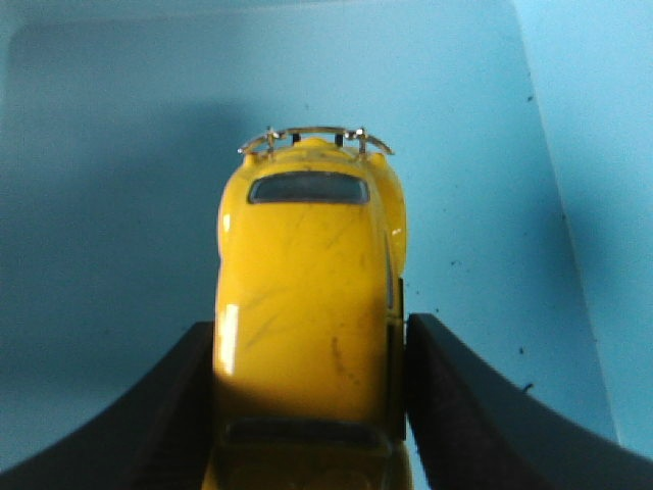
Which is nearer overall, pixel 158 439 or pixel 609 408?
pixel 158 439

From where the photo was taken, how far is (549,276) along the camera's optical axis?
0.204 m

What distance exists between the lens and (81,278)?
200 millimetres

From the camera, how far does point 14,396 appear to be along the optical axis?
7.47 inches

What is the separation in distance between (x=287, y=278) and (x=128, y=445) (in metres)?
0.038

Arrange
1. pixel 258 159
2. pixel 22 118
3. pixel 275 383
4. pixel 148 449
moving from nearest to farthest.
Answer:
pixel 148 449 < pixel 275 383 < pixel 258 159 < pixel 22 118

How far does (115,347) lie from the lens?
0.194 m

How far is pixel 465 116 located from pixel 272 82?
0.086 m

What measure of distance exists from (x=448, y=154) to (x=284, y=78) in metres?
0.080

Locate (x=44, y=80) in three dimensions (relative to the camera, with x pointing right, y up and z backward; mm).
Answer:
(-123, 62, -220)

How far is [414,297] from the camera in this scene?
200mm

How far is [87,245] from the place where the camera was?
20.3 cm

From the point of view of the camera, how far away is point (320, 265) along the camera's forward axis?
0.095 metres

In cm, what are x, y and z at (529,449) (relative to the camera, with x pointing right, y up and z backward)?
(2.7, -3.0, -6.7)

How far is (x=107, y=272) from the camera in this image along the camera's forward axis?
0.200 meters

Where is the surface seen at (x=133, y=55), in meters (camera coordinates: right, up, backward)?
(-0.086, 0.074, -0.223)

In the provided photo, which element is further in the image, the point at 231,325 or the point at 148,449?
the point at 231,325

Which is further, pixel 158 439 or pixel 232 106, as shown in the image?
pixel 232 106

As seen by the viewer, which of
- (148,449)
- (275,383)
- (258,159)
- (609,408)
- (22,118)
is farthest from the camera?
(22,118)

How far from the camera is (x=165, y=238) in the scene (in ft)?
0.668

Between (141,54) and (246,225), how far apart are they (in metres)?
0.159

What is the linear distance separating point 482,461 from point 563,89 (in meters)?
0.173

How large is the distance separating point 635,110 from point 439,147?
7.3cm
